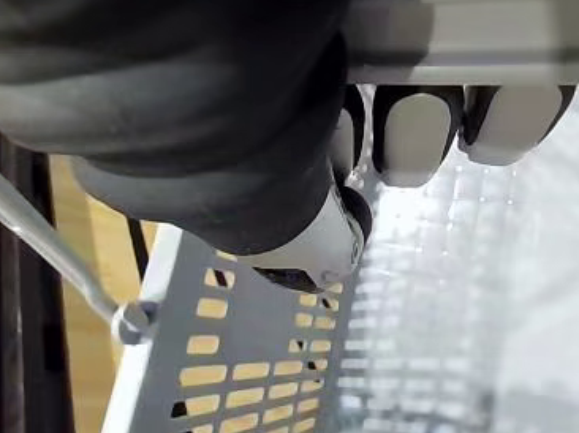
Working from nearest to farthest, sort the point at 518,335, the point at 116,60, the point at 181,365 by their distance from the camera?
the point at 116,60, the point at 181,365, the point at 518,335

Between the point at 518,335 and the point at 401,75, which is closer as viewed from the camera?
the point at 401,75

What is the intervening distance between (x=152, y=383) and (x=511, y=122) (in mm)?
167

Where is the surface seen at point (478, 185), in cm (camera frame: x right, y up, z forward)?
(12.1, 2.0, 29.9)

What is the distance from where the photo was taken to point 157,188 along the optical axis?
7.1 centimetres

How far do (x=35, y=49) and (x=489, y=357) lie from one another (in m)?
0.302

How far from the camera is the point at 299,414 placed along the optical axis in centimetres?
28.3

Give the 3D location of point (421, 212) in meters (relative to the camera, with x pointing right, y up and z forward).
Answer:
(0.087, 0.003, 0.311)

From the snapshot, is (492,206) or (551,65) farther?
(492,206)

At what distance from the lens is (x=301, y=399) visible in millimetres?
284

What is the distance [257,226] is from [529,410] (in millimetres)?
272

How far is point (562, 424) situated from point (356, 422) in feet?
0.402

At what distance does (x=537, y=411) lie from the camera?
0.897 feet

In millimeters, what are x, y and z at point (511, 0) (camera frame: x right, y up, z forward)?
(28, 27, 60)

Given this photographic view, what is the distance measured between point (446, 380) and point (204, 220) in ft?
0.887

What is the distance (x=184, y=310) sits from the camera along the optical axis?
20.4 cm

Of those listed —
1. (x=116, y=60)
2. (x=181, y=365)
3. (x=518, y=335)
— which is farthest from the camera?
(x=518, y=335)

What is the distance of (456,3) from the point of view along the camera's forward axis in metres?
0.062

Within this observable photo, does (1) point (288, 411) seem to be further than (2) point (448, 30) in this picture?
Yes

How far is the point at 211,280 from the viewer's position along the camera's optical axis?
0.215m

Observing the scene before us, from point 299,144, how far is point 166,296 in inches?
5.80

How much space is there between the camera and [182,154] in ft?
0.207

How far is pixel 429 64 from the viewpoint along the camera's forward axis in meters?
0.070
